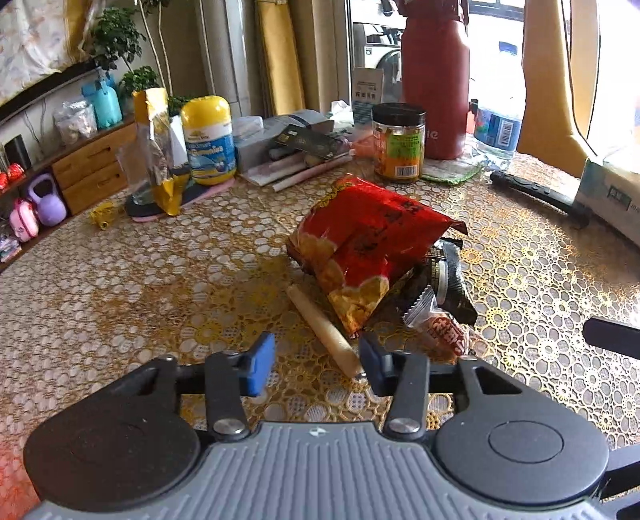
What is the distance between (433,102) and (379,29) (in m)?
1.417

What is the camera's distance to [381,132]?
290 millimetres

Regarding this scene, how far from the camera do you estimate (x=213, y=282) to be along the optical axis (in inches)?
8.76

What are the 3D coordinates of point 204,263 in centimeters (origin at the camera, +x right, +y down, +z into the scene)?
(-9.5, -0.3, 24.1)

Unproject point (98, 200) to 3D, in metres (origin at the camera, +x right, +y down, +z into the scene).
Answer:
(-1.024, -0.312, 1.109)

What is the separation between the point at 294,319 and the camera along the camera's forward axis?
19.1cm

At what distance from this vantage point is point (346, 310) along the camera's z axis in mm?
170

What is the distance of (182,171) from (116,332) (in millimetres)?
243

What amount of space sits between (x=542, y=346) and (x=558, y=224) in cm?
18.6

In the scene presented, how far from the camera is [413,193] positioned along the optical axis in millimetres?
305

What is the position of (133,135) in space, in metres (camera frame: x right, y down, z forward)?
(-0.837, -0.599, 1.081)

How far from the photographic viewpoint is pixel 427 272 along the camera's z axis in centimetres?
17.5

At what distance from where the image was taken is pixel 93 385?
0.153 metres

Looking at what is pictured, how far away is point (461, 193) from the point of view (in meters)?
0.304

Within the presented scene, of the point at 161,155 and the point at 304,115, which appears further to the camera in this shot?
the point at 304,115

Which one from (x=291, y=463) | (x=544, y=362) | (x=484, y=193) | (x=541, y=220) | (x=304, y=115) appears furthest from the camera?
(x=304, y=115)

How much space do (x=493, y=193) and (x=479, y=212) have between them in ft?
0.196

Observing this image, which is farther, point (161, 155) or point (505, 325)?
point (161, 155)

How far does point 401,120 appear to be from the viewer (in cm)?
27.4

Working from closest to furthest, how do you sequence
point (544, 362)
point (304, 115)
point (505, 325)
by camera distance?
point (544, 362) → point (505, 325) → point (304, 115)

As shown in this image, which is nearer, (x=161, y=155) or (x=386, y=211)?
(x=386, y=211)

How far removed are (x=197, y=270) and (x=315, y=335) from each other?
0.118 meters

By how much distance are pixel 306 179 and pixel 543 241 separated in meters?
0.269
